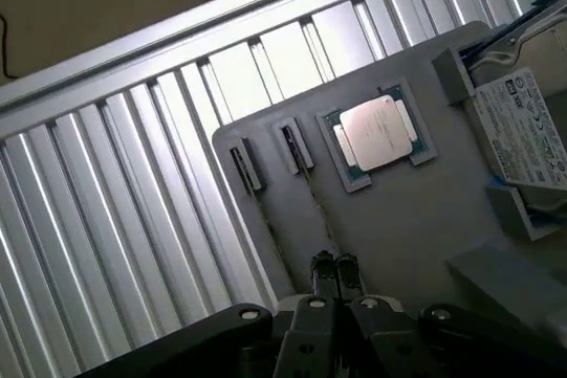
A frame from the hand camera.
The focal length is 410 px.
> If you removed whichever of the hard drive or the processor chip at [377, 133] is further left in the image, which would remain?
The hard drive
> Considering only the hard drive and the processor chip at [377, 133], is the processor chip at [377, 133] in the foreground or the background?
The background
> Which arrow key, right or left, moves a cursor on this image from the processor chip at [377, 133] toward the hard drive?
Right
